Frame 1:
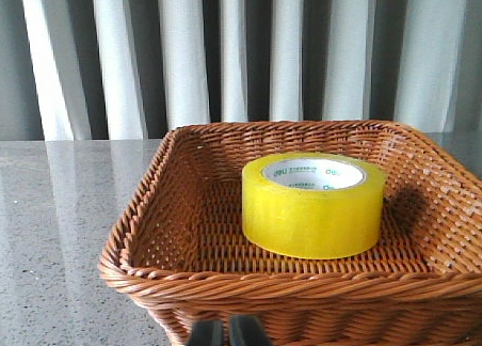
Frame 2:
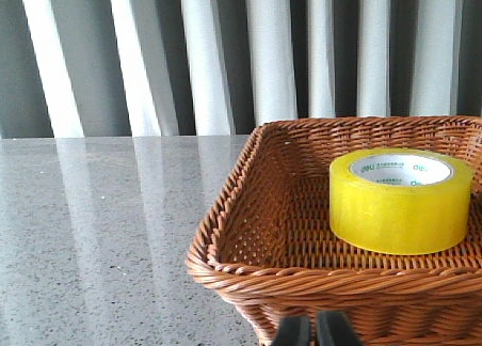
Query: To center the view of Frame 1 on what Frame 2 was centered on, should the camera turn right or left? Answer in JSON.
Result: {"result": "left"}
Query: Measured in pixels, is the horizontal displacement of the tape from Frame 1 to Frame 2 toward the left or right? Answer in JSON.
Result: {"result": "right"}
